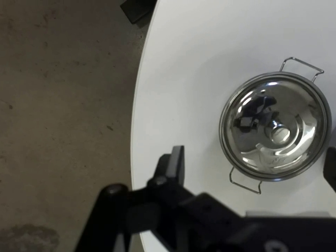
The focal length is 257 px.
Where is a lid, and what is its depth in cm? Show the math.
Pixel: (247, 143)
Endpoints: (219, 126), (331, 126)
Span in the image = 331 - 219 = 112 px
Real span ≈ 9.5 cm
Depth = focal length × real span / span in the image = 257 × 9.5 / 112 = 21.8 cm
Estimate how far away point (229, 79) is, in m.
0.264
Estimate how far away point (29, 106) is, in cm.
104.1
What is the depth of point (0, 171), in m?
1.111
